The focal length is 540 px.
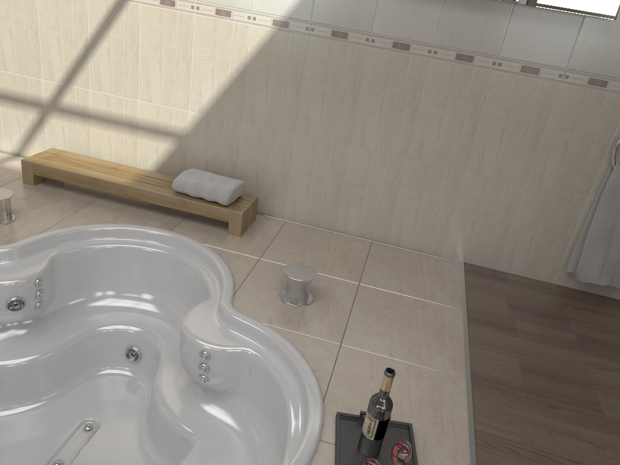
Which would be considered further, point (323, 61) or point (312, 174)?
point (312, 174)

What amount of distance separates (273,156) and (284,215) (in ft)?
1.15

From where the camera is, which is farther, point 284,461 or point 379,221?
point 379,221

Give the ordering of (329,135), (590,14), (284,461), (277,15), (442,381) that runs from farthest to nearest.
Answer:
1. (329,135)
2. (277,15)
3. (590,14)
4. (442,381)
5. (284,461)

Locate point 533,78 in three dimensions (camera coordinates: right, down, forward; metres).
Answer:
(1.04, -0.72, 2.50)

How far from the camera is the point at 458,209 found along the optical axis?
2.83 metres

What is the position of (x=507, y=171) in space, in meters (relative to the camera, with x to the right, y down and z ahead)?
(0.99, -0.31, 2.69)

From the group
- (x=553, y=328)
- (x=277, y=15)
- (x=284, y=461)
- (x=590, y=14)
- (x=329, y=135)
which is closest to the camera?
(x=284, y=461)

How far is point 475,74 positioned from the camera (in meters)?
2.55

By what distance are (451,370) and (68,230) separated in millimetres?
1843

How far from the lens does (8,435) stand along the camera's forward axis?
226cm

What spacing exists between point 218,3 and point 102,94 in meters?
0.88

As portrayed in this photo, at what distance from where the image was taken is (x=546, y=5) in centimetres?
230

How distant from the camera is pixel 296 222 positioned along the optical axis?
3.06 metres

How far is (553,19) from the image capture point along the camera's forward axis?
2.39 metres

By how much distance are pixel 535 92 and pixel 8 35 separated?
284cm

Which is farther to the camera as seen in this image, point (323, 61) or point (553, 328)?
point (323, 61)

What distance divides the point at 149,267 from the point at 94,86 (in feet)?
3.70

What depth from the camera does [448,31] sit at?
250 cm

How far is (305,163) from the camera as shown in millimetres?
2923

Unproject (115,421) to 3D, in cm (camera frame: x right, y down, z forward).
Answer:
(-87, 85, 241)

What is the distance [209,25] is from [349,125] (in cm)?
88

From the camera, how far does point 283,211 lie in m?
3.07
